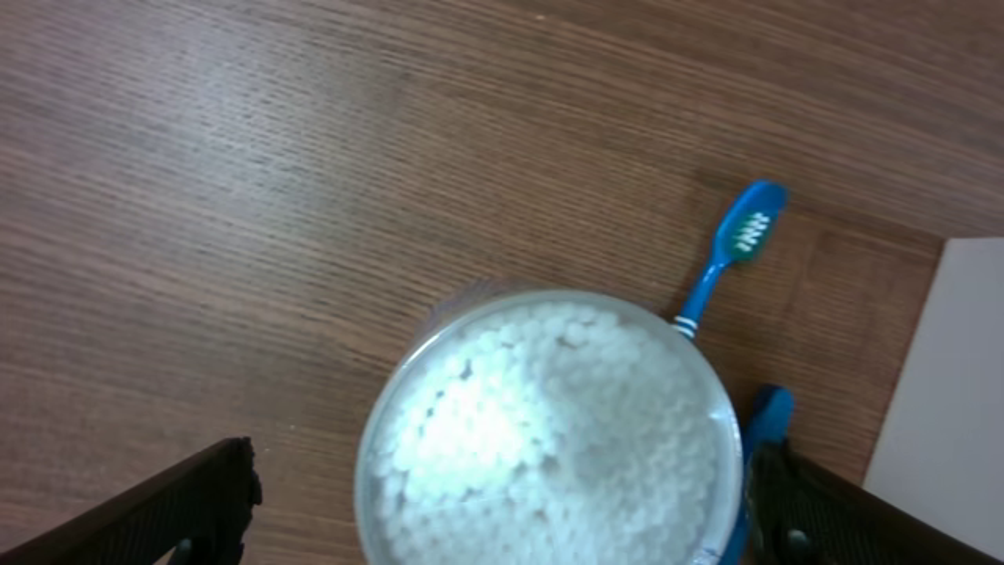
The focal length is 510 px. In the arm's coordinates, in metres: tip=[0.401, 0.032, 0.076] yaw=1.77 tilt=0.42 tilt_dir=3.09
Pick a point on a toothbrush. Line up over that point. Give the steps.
Toothbrush: pixel (744, 228)
Where the gripper would land: (493, 447)
Offset right in the image ~ 0.092 m
Offset up in the image ~ 0.049 m
Image right, in the arm's axes = (cos(yaw), sin(yaw)) = (cos(1.77), sin(1.77)) = (-0.198, 0.980)
Image up, in the arm's axes = (-sin(yaw), cos(yaw)) = (-0.980, -0.198)
Move = offset right * image right + offset up * image up = 0.092 * (-0.198, 0.980) + 0.049 * (-0.980, -0.198) = (-0.066, 0.080) m
Goal = tip + move = (0.401, 0.032) + (-0.066, 0.080) = (0.335, 0.112) m
Distance to move = sqrt((-0.066)**2 + 0.080**2) = 0.104 m
Lined up before the move (within 0.02 m)? 0.104 >= 0.02, so no
